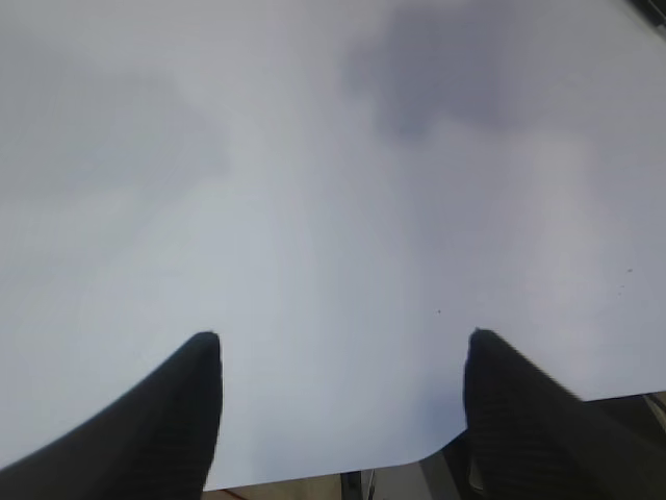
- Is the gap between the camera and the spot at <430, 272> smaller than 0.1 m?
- No.
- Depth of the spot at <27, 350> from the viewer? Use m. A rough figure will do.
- 0.28 m.
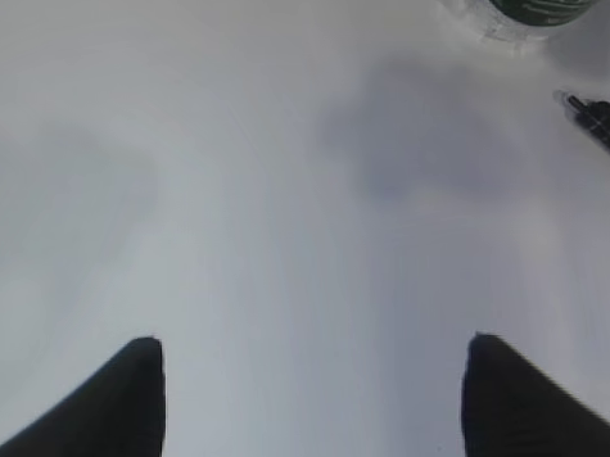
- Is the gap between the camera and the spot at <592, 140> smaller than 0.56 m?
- Yes.
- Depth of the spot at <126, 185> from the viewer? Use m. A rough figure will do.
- 0.29 m.
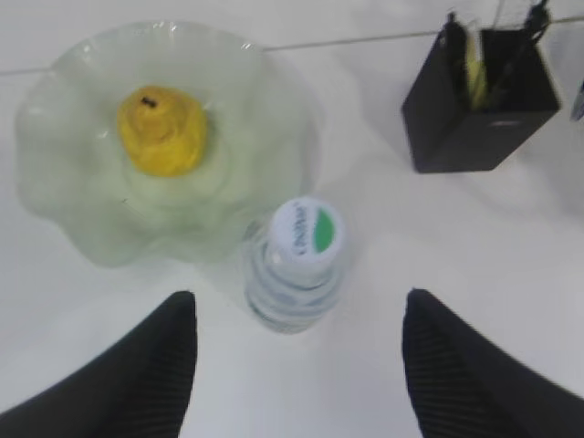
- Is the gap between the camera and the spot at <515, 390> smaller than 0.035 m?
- No.
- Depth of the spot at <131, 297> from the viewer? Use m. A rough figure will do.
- 0.35 m.
